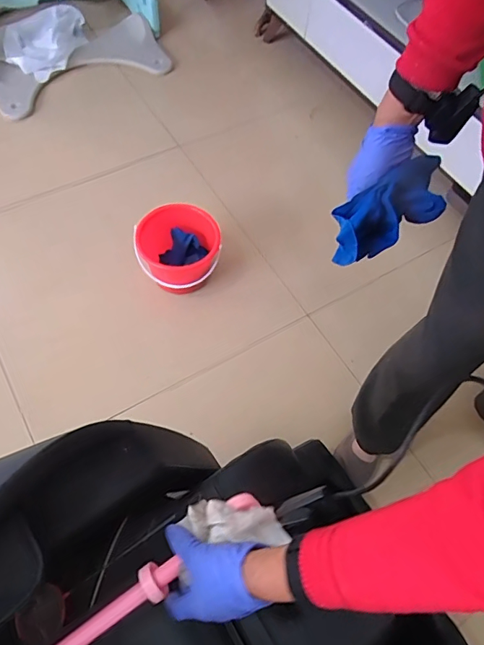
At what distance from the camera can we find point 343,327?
1.283m

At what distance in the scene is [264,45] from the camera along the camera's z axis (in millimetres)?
1922

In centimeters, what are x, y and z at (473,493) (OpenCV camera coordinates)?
(16.1, 11.9, 31.9)

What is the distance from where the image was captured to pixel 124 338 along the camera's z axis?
129.5cm

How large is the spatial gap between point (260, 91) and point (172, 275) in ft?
3.326

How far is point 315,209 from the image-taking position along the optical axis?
1.816m

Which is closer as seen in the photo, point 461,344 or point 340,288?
point 461,344

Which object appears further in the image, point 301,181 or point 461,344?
point 301,181

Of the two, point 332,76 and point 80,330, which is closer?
point 80,330

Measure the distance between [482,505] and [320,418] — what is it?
0.879m

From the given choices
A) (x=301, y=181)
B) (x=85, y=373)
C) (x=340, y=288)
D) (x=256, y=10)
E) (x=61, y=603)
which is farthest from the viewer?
(x=256, y=10)

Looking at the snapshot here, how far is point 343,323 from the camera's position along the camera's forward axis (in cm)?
129.1

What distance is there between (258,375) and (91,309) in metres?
0.543

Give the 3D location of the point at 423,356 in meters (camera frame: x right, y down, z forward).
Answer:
(0.287, 0.054, 0.724)

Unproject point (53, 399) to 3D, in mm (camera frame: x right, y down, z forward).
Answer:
(-480, 196, 1167)

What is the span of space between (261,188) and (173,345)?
0.793 metres

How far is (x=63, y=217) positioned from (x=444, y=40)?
128.7 cm

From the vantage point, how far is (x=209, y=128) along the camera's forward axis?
1662mm

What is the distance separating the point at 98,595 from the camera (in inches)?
21.62

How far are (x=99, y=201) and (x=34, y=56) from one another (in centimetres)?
70.2

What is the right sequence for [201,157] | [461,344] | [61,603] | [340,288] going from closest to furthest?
[61,603], [461,344], [340,288], [201,157]

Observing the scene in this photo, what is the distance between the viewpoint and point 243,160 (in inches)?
66.66

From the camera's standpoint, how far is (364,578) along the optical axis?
13.79 inches
